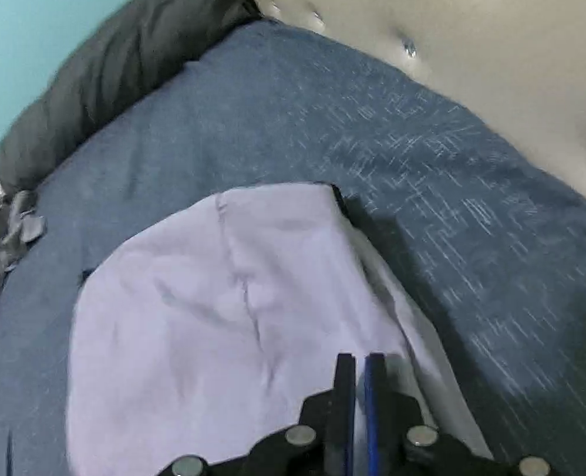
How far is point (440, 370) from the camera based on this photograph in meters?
0.120

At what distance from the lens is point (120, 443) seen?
0.527 feet

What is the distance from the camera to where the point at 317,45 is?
41.8cm

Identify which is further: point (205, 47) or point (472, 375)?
point (205, 47)

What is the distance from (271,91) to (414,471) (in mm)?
416

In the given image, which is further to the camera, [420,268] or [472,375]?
[420,268]

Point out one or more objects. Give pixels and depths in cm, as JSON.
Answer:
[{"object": "lavender garment", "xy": [195, 328], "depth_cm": 16.7}]

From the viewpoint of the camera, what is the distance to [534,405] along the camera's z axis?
12.0cm

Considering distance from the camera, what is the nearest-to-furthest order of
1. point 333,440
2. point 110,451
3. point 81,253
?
point 333,440, point 110,451, point 81,253

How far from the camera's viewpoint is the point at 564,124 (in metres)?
0.148

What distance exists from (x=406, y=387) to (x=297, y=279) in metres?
0.065

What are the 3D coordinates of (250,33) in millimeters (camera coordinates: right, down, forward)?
(-92, -373, 587)

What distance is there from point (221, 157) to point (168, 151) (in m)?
0.133

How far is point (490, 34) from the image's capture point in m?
0.164

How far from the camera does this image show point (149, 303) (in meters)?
0.192

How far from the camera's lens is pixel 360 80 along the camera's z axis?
321 millimetres

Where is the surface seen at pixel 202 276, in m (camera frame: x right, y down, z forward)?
(-0.046, 0.019, 0.181)

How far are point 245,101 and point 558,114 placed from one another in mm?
362
